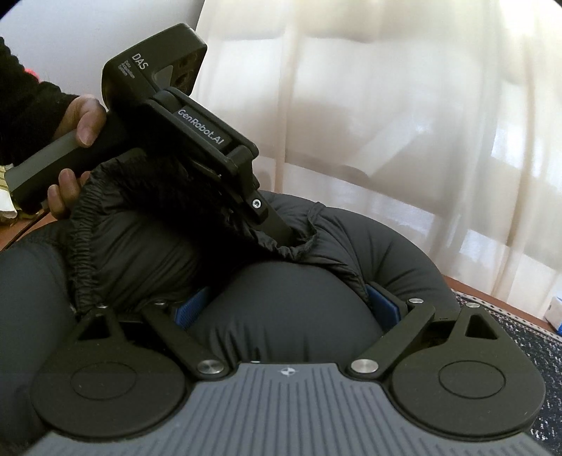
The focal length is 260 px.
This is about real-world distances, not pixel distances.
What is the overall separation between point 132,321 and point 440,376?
96 millimetres

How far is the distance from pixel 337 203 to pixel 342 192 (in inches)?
1.12

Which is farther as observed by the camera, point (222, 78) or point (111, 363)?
point (222, 78)

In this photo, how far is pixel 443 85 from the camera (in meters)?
0.39

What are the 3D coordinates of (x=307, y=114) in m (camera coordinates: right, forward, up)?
(0.050, 0.569, 0.297)

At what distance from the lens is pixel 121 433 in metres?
0.03

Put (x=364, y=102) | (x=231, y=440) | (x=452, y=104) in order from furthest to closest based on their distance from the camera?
1. (x=364, y=102)
2. (x=452, y=104)
3. (x=231, y=440)

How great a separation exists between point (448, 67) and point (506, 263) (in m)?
0.41

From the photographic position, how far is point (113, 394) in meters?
0.04

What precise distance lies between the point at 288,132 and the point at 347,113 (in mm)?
156

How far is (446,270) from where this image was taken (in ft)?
1.51

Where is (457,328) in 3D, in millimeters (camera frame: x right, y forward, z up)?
(56, 69, -29)

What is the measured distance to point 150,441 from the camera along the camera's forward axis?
34mm

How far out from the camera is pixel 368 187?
0.53 metres

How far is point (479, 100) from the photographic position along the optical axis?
1.171 feet

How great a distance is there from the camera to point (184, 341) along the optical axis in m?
0.07

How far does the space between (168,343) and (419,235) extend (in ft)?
1.70

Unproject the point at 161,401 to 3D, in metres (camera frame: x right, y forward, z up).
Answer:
(-0.028, 0.045, -0.036)

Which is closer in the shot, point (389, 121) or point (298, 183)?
point (389, 121)

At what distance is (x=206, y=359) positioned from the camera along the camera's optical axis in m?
0.06

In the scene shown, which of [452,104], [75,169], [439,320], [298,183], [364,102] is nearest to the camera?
[439,320]

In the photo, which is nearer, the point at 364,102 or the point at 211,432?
the point at 211,432

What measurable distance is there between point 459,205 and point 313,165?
336 millimetres
